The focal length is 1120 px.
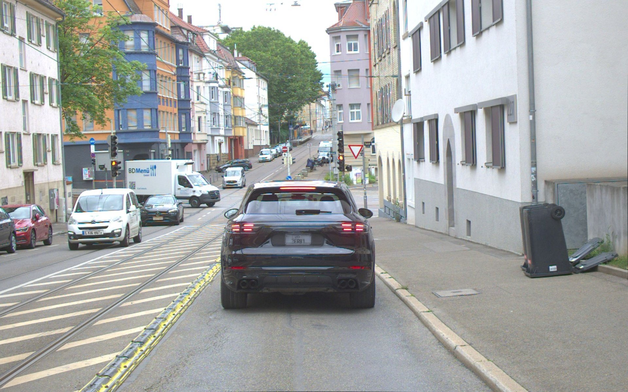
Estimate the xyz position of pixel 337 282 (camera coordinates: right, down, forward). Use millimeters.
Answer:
(302, 1081, 13449)

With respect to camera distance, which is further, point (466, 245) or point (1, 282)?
point (466, 245)

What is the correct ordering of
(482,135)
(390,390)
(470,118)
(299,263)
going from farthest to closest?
(470,118)
(482,135)
(299,263)
(390,390)

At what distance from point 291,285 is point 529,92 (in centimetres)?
885

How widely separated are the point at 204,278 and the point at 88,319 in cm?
614

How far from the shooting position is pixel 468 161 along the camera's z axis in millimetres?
27824

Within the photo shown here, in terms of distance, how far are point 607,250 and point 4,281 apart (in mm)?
11223

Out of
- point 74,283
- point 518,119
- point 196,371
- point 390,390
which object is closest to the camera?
point 390,390

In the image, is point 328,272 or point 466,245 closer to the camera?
point 328,272

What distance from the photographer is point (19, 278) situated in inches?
869

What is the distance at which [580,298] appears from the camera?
13.8 m

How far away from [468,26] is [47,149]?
31.5m

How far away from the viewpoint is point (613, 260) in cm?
1625

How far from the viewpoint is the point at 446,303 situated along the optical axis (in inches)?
573

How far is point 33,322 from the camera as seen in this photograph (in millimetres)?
14075

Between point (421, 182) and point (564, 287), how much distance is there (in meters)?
25.1

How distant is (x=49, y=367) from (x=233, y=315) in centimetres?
408

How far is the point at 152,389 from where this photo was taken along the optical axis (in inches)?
349

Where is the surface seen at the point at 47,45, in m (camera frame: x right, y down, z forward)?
(-12.94, -7.16, 54.96)

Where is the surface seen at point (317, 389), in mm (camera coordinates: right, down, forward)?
(43, 1543, 8809)

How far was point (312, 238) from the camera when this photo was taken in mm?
13327

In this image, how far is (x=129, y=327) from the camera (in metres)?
13.2

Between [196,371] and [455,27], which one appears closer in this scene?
[196,371]
